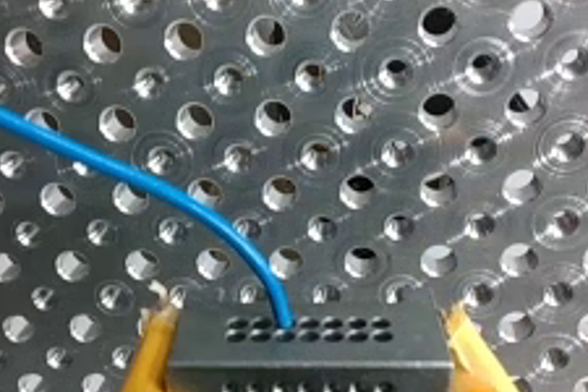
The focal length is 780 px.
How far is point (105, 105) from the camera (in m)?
0.198
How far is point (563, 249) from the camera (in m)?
0.200
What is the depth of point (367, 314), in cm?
12.2
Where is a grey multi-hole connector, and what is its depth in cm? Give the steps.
Pixel: (348, 369)
Edge pixels: (168, 363), (450, 363)
Apparent size = 450 - 168 = 282 px
Physical size ~ 4.1 cm
Depth = focal length * physical size / apparent size = 780 * 4.1 / 282 = 11.3 cm
